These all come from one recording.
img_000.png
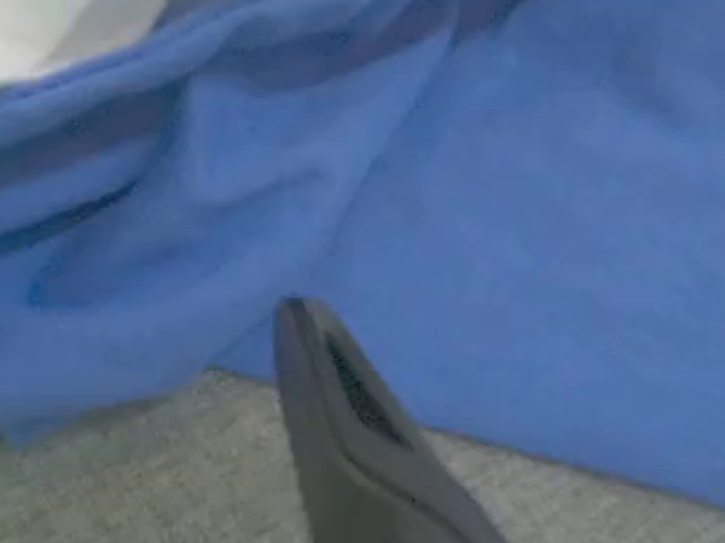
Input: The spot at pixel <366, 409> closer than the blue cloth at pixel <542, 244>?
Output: yes
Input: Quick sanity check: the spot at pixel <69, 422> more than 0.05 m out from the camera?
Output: yes
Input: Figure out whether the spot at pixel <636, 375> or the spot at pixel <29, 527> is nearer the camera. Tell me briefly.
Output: Closer: the spot at pixel <29, 527>
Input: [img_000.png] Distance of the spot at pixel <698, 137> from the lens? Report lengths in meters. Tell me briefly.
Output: 0.167 m, roughly.
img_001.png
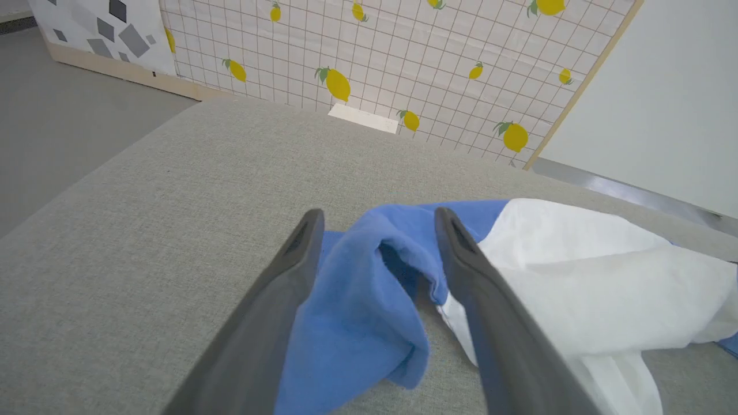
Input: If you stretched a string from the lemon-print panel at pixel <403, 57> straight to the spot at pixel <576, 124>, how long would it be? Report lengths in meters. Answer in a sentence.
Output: It's about 0.673 m.
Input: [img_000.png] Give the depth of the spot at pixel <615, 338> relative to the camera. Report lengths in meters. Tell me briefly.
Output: Around 0.143 m.
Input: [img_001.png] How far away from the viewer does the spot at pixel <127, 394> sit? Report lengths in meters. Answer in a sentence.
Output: I'd estimate 0.151 m.
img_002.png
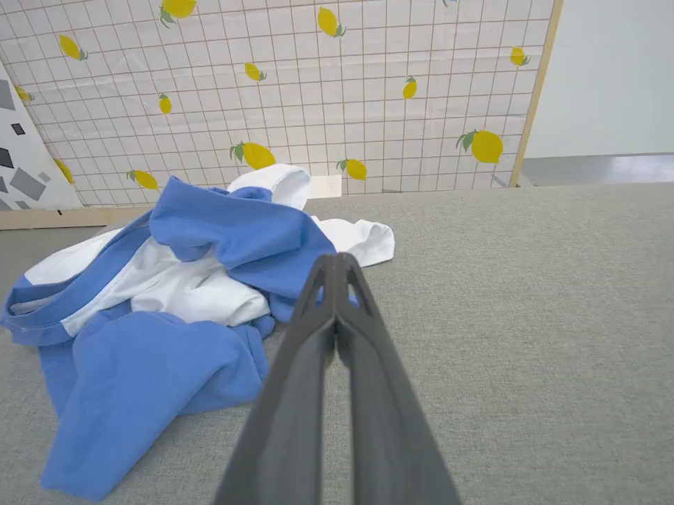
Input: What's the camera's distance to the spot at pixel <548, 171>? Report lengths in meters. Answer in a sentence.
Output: The spot at pixel <548, 171> sits about 1.076 m away.
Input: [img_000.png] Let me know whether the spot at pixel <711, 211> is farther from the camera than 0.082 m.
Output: yes
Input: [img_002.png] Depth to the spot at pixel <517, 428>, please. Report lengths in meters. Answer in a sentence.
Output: The spot at pixel <517, 428> sits about 0.199 m away.
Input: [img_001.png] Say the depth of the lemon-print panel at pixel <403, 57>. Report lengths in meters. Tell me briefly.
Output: About 0.792 m from the camera.
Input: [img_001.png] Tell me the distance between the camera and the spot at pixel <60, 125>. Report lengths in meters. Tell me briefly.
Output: Somewhere near 0.826 m.
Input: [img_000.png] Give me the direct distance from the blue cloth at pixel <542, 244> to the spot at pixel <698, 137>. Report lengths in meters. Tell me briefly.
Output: approx 0.037 m
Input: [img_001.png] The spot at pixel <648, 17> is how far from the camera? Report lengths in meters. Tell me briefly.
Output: 0.735 m or so.
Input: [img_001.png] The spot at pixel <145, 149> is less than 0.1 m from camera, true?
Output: no
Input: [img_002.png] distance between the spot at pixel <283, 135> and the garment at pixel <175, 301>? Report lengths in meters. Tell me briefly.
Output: roughly 0.689 m
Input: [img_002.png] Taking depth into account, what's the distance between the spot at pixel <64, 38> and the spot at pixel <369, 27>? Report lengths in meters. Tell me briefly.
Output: 0.670 m or so.
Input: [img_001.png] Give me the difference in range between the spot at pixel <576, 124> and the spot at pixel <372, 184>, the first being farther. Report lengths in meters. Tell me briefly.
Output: About 0.651 m further away.
